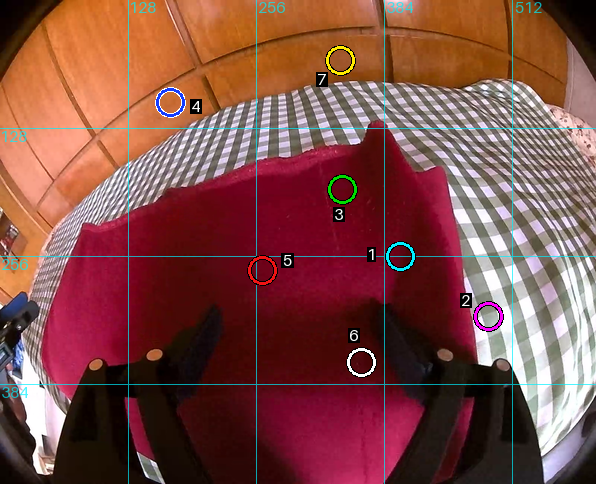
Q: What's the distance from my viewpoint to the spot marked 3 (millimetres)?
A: 169mm
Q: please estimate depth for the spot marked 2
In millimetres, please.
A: 104mm
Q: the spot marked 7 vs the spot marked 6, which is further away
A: the spot marked 7
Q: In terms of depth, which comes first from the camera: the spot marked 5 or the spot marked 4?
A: the spot marked 5
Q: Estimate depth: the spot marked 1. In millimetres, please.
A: 128mm
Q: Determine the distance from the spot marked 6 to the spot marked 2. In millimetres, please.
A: 91mm
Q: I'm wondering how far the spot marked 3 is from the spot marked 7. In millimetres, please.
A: 395mm
